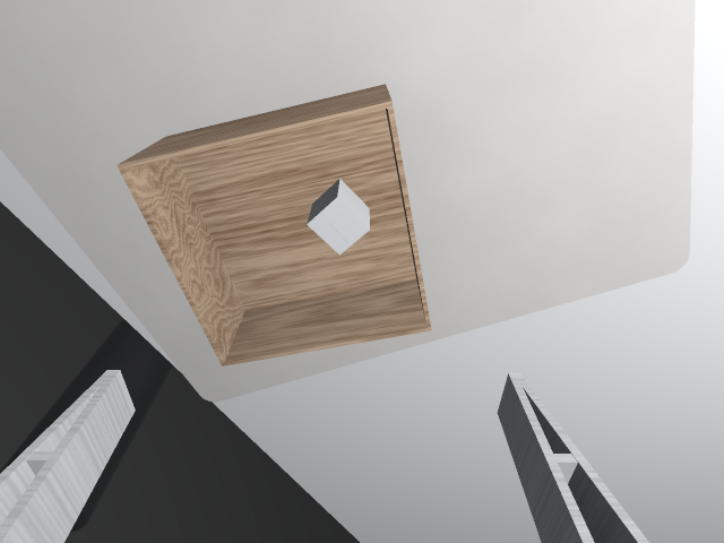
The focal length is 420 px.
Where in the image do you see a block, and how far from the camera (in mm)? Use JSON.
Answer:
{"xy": [339, 217], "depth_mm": 221}

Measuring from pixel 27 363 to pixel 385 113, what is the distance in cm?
61.6

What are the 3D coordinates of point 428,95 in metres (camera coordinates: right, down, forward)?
(0.035, -0.092, 0.221)

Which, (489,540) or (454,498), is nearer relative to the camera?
(454,498)

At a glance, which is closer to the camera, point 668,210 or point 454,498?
point 668,210

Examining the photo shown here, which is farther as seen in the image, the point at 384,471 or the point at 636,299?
the point at 384,471

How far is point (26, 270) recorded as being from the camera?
2.048ft

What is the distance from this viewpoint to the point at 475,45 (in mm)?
210

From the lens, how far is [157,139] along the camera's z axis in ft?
0.765

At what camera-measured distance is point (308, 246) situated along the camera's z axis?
26.3 cm

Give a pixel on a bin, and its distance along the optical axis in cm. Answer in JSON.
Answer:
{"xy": [264, 234], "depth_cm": 25.9}

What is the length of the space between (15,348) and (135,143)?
504 millimetres

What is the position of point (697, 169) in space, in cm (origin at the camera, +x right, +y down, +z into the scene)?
(19.3, -5.9, 24.3)

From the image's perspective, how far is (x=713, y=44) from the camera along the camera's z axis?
210mm

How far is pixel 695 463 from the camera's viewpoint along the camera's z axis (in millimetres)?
381

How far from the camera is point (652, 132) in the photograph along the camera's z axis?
0.758 feet

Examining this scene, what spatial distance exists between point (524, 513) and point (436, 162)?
374 millimetres

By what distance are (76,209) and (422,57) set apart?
0.219 meters

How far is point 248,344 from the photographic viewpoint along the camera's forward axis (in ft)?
0.837
